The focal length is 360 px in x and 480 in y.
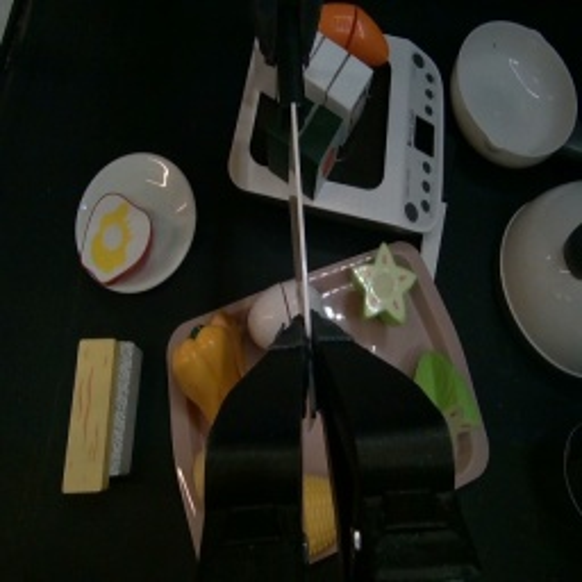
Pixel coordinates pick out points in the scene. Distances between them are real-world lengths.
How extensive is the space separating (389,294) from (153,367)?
0.201 metres

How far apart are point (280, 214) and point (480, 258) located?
0.193 metres

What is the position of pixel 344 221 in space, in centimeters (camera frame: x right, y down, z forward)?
(5.0, -4.9, 32.9)

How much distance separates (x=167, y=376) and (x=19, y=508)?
0.123 m

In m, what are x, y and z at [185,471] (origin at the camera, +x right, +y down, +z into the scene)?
(-0.078, 0.100, 0.263)

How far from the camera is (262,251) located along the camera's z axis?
1.089ft

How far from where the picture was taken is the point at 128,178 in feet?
1.116

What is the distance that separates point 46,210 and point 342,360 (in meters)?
0.346

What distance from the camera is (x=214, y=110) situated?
380 mm

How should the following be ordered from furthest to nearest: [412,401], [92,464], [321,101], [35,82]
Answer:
[35,82] → [321,101] → [92,464] → [412,401]

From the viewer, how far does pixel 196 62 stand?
1.314ft

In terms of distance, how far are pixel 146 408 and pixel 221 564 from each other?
0.247 meters

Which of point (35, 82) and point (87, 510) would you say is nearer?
point (87, 510)

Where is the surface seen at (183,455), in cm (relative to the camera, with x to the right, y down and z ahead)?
(-8.0, 9.2, 26.6)

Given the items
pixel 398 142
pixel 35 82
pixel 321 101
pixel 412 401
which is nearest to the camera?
pixel 412 401

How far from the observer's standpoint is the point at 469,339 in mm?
312

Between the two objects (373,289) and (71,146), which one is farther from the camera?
(71,146)

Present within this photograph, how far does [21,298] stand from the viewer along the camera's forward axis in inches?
12.10

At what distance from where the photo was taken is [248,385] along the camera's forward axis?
0.092 metres

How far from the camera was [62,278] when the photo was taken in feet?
1.035

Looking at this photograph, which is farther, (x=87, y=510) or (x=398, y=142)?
(x=398, y=142)

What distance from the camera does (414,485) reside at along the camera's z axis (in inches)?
2.81

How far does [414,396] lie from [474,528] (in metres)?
0.244
